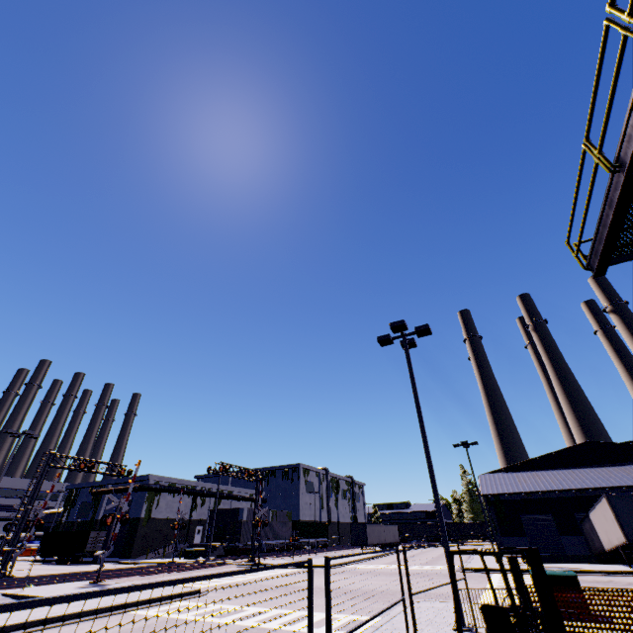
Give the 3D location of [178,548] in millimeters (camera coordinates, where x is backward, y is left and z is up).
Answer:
(-37750, 16457, -27664)

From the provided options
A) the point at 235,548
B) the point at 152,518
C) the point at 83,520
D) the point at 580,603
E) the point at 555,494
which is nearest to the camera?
the point at 580,603

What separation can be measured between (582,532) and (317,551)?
33967 millimetres

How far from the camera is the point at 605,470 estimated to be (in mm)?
32312

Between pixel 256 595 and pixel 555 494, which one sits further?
pixel 555 494

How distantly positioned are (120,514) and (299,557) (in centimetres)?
2830

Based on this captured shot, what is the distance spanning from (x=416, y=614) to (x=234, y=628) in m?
6.27

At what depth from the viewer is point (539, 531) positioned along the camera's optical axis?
3381 centimetres

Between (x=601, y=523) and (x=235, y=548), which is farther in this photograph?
(x=235, y=548)

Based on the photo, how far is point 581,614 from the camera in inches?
331

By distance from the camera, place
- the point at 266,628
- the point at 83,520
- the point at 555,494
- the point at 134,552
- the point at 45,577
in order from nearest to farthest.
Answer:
the point at 266,628 → the point at 45,577 → the point at 555,494 → the point at 134,552 → the point at 83,520

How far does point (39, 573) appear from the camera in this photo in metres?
30.6

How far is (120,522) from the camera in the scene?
2270 centimetres

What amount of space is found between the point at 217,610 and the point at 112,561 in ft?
129

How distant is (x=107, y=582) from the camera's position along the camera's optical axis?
2066 centimetres

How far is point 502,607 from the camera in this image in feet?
15.9

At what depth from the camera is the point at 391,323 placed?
14000mm

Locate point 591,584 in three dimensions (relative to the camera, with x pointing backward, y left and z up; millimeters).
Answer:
(-18078, -15734, -15282)

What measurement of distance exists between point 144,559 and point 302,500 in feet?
111

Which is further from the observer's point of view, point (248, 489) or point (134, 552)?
point (248, 489)

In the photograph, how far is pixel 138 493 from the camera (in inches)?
1981

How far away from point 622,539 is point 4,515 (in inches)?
4343

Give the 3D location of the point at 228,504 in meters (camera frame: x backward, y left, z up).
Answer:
(-63.03, 17.43, -37.52)
